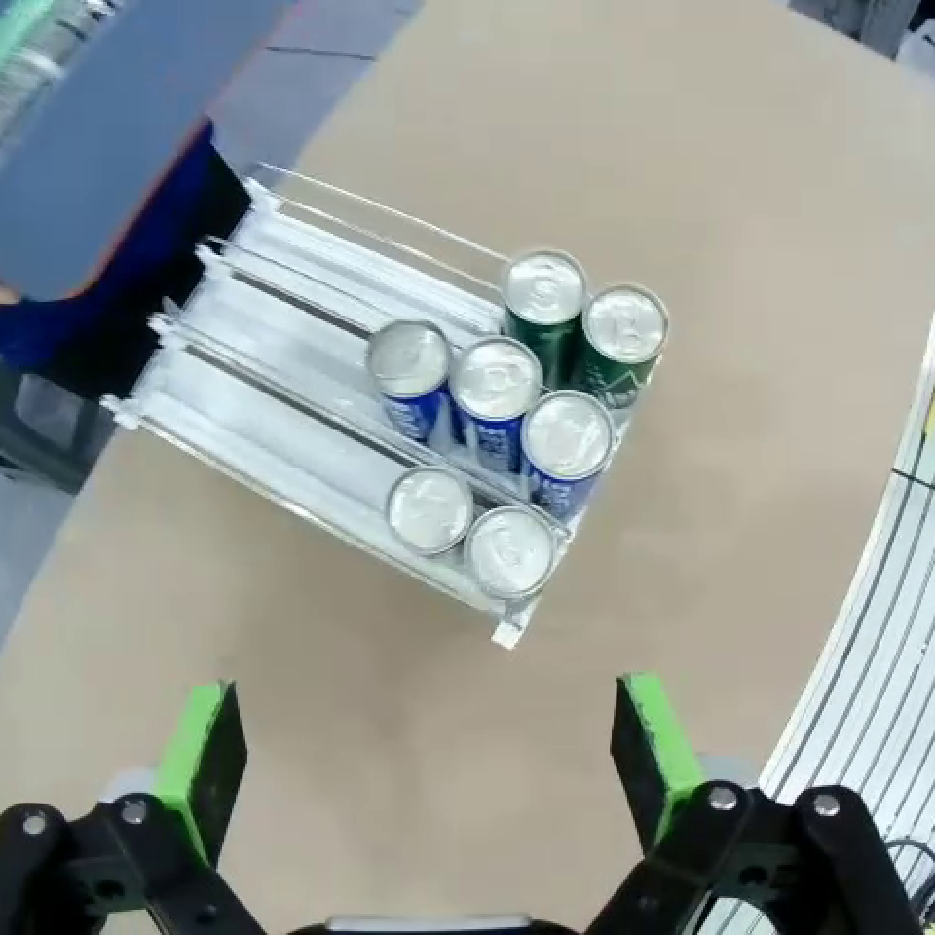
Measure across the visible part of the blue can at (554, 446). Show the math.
Physical size: about 4.8 cm
Opposite edges: (524, 429), (600, 473)
Size in pixels = sqrt((600 - 524)^2 + (473 - 429)^2) = 88 px
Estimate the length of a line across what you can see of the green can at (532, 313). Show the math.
Physical size: about 4.4 cm
Opposite edges: (506, 308), (578, 324)
Size in pixels = sqrt((578 - 506)^2 + (324 - 308)^2) = 74 px
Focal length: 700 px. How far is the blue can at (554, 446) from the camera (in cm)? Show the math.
Distance from the camera = focal length * physical size / size in pixels = 700 * 4.8 / 88 = 38.2 cm
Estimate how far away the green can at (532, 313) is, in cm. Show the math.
Distance from the camera = focal length * physical size / size in pixels = 700 * 4.4 / 74 = 41.6 cm
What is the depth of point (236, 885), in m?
0.479
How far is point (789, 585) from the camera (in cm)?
48.6
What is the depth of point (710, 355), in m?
0.530
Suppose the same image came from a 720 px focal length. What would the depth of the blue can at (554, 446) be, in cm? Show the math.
Distance from the camera = focal length * physical size / size in pixels = 720 * 4.8 / 88 = 39.3 cm
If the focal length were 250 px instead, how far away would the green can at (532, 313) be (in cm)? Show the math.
Distance from the camera = focal length * physical size / size in pixels = 250 * 4.4 / 74 = 14.9 cm
